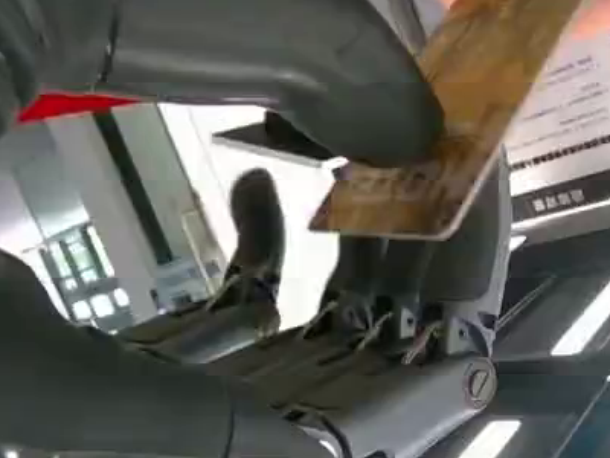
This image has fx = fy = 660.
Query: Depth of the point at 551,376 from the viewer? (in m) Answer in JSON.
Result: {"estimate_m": 3.60}
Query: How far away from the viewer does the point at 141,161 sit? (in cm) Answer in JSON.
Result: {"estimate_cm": 348}
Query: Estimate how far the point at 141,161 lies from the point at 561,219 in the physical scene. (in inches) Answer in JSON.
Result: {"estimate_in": 164}
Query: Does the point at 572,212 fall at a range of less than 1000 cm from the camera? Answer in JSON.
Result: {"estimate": true}
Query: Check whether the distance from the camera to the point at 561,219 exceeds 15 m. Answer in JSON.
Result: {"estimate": false}
